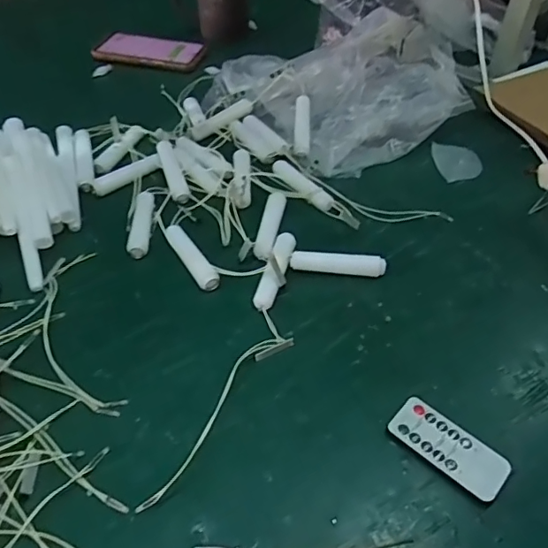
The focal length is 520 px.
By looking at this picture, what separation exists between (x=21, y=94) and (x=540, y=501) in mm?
806

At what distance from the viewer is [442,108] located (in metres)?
0.648

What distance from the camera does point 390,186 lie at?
62.3 cm

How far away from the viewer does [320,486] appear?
0.366 m

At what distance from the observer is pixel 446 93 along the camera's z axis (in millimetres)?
649

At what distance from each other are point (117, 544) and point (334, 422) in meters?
0.172

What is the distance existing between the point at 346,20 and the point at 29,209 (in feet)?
1.579

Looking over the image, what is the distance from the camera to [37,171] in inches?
21.44

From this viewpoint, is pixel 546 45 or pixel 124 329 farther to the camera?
pixel 546 45

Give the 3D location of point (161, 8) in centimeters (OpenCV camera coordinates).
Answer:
(-19.9, -47.0, 92.2)

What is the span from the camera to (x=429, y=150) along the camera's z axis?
26.09 inches

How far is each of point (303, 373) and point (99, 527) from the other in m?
0.184

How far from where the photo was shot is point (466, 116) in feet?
2.218

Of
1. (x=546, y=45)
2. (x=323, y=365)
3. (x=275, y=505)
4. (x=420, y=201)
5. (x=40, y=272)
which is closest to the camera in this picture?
(x=275, y=505)

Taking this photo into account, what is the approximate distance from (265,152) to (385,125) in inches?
5.98

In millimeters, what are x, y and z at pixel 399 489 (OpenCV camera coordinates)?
(89, 152, 368)

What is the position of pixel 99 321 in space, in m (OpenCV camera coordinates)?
(-0.157, 0.043, 0.471)

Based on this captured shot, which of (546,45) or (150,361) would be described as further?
(546,45)

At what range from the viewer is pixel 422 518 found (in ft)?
1.158

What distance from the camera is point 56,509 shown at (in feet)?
1.159

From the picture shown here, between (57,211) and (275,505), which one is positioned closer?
(275,505)

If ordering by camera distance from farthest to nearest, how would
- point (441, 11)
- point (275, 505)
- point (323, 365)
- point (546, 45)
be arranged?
1. point (546, 45)
2. point (441, 11)
3. point (323, 365)
4. point (275, 505)

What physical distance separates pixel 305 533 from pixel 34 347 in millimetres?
262
